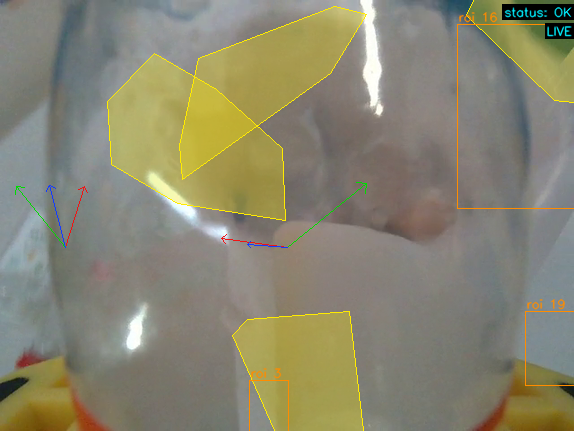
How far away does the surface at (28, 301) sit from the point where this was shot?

Approx. 439 millimetres

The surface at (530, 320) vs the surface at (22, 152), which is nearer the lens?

The surface at (530, 320)

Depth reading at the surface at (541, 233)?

Approx. 493 millimetres

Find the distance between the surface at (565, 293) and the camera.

Approx. 450 millimetres

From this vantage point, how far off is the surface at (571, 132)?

Approx. 464 millimetres

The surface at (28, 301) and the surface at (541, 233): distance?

Approx. 694 millimetres

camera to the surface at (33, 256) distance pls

Approx. 450 millimetres

